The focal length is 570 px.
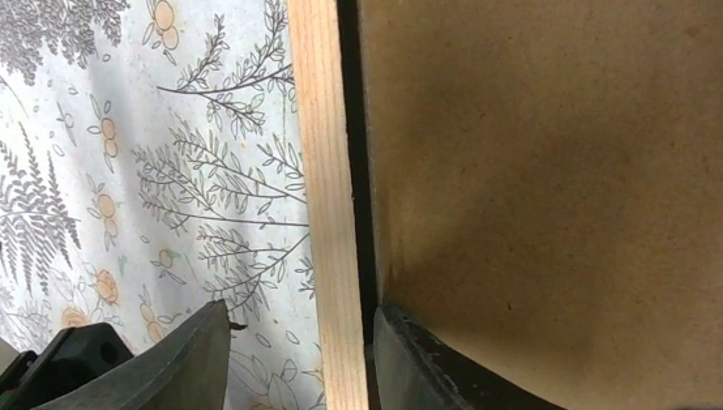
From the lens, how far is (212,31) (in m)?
0.178

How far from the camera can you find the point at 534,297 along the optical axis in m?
0.136

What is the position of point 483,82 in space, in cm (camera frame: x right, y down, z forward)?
(2.6, -2.7, 13.0)

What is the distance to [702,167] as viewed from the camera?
112 millimetres

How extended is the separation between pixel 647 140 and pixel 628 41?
0.063 feet

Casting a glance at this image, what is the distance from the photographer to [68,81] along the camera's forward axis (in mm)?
234

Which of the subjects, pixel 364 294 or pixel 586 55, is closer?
pixel 586 55

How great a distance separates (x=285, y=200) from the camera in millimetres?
177

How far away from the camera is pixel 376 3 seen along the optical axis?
0.461ft

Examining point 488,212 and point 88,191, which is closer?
point 488,212

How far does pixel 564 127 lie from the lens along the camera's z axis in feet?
0.403

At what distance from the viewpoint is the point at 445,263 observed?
146mm

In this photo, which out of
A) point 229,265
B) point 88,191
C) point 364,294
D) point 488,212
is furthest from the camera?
point 88,191

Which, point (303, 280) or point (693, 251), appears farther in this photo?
point (303, 280)

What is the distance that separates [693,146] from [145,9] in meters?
0.169

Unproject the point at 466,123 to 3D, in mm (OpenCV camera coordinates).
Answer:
(24, -19, 134)

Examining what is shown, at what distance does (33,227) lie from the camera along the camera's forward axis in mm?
292

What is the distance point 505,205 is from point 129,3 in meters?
0.150

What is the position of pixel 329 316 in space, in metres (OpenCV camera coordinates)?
(-0.010, 0.034, 0.168)

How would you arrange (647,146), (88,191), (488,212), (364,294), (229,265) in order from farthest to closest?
(88,191)
(229,265)
(364,294)
(488,212)
(647,146)

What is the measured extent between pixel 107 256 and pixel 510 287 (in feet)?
0.625
